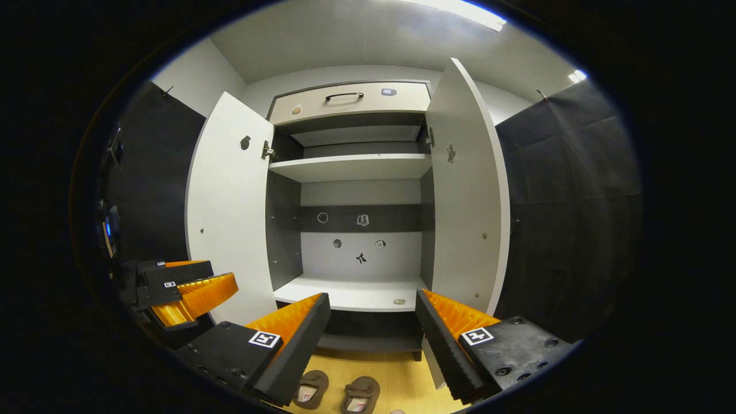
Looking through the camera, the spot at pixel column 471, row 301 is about 21 centimeters away.
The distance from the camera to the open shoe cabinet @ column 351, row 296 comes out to 51 centimeters.
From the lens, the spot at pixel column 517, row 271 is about 73 centimeters away.
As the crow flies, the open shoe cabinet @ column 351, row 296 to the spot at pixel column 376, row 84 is 78 centimeters.
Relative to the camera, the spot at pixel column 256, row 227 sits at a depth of 43 centimeters.
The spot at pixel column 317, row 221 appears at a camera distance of 73 centimeters.
